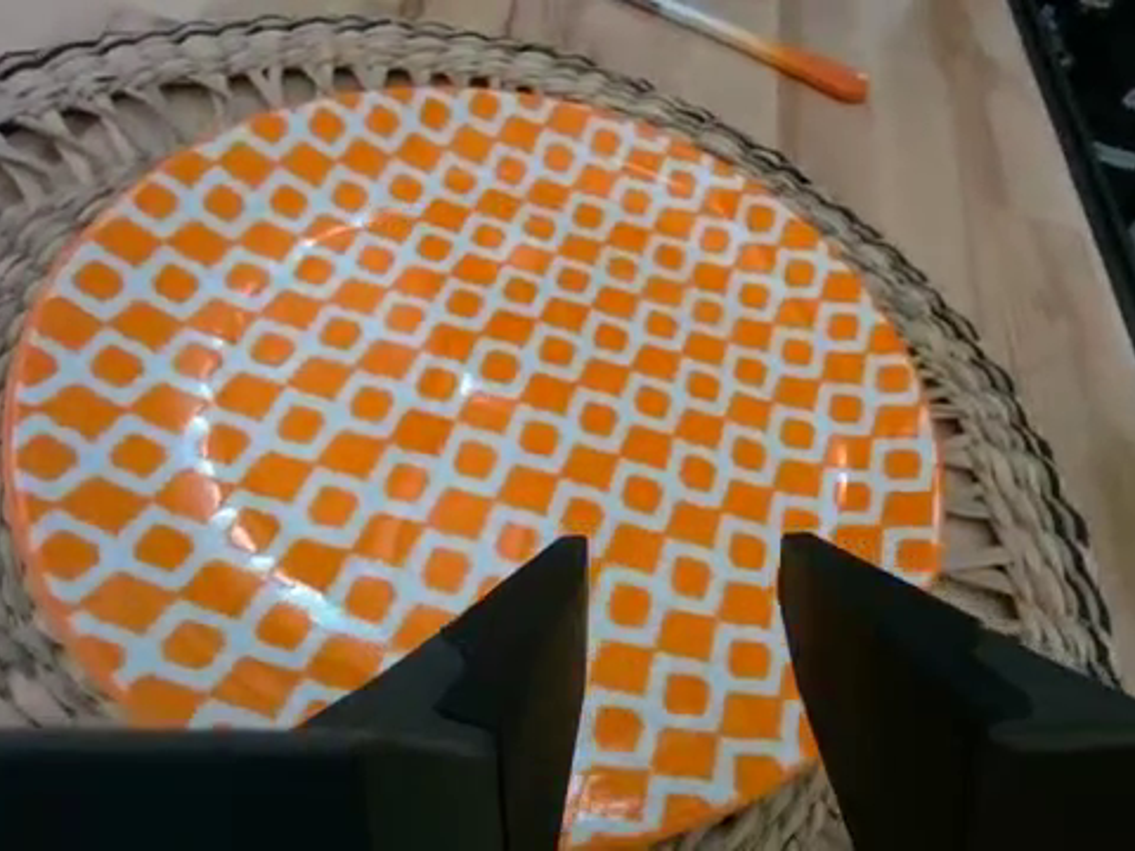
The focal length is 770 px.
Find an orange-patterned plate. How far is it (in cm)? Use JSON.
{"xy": [445, 329], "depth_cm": 20.3}
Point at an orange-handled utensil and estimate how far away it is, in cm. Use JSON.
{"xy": [807, 67], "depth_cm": 34.6}
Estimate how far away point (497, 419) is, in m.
0.19
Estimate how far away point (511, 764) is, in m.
0.06
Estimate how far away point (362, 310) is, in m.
0.20
